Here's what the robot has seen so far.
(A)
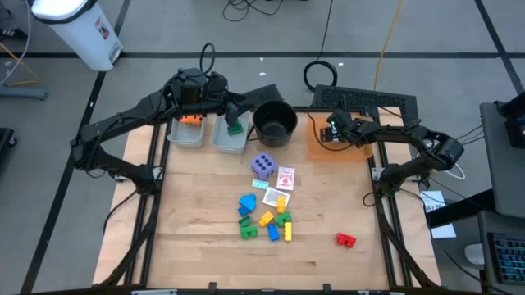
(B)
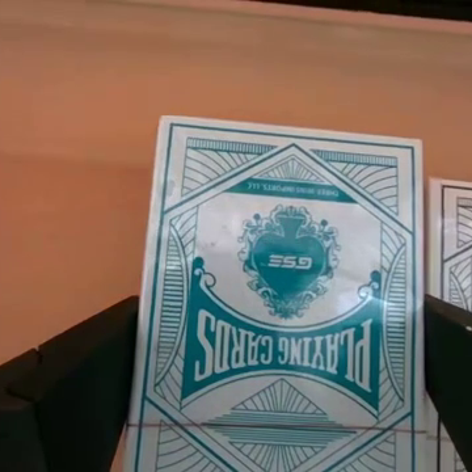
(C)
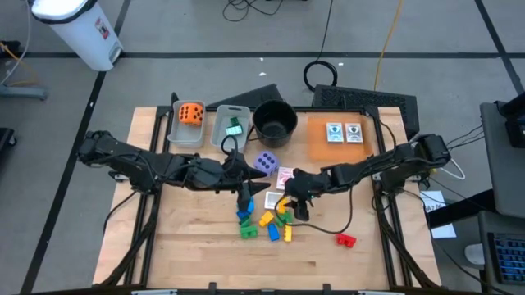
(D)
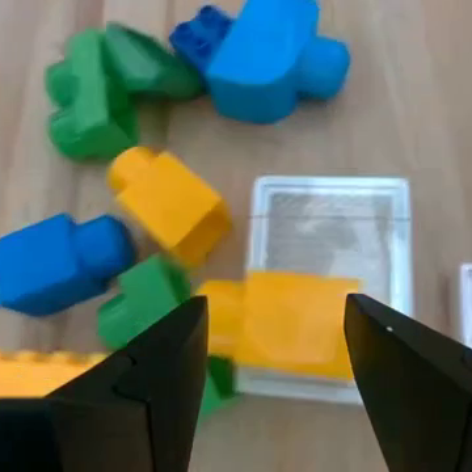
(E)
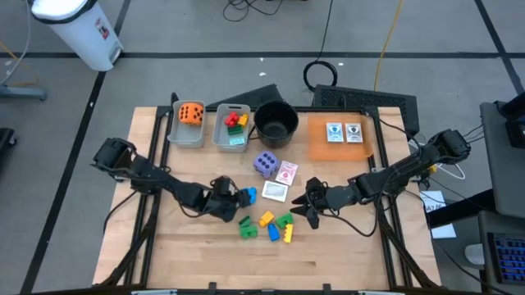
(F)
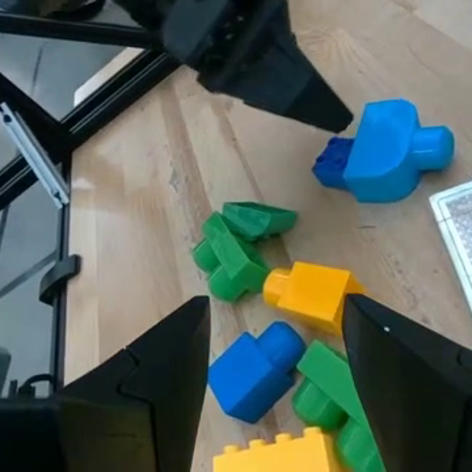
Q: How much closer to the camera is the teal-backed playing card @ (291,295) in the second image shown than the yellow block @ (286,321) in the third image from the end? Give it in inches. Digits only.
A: 1.6
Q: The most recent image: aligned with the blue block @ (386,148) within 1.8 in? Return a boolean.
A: False
